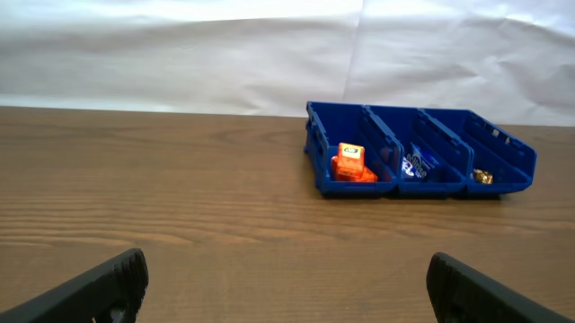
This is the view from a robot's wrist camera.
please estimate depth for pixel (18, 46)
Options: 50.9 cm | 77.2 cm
50.9 cm
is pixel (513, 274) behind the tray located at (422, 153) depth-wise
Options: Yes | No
No
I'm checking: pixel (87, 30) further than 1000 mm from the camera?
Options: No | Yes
No
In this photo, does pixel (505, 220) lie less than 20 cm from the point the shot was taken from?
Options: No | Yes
No
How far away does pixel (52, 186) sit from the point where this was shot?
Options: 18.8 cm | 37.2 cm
37.2 cm
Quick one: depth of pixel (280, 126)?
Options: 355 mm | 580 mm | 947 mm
580 mm
